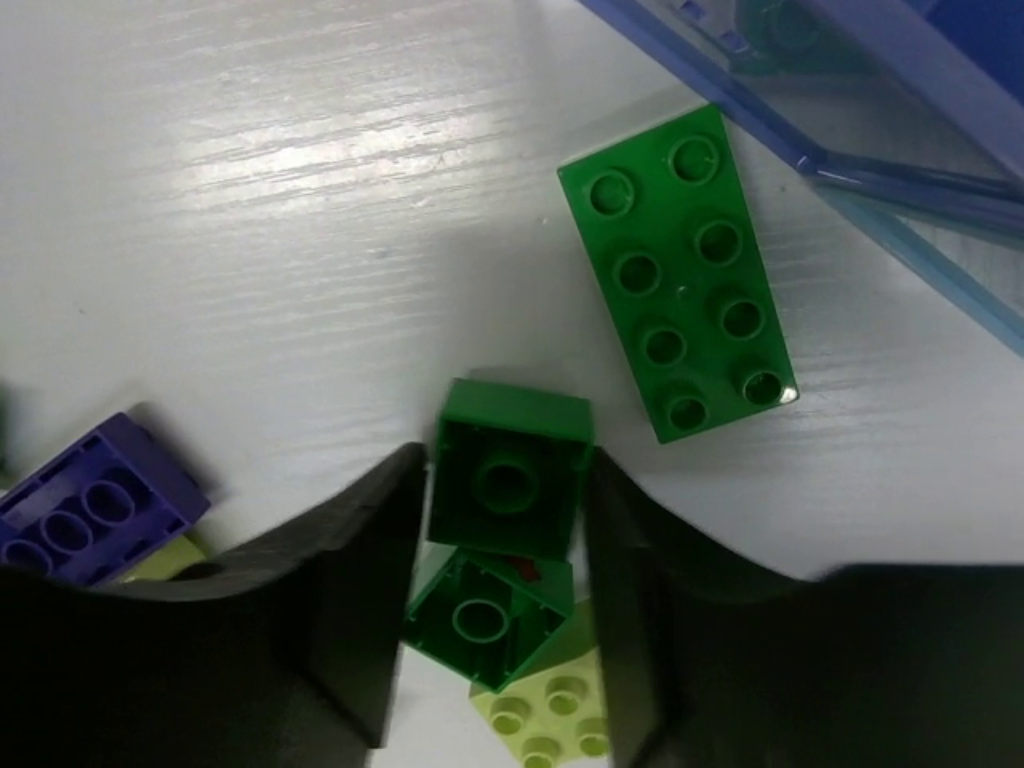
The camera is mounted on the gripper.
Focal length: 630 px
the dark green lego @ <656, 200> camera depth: 12.1 cm.
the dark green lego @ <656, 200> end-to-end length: 6.2 cm.
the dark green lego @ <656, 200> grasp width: 3.1 cm.
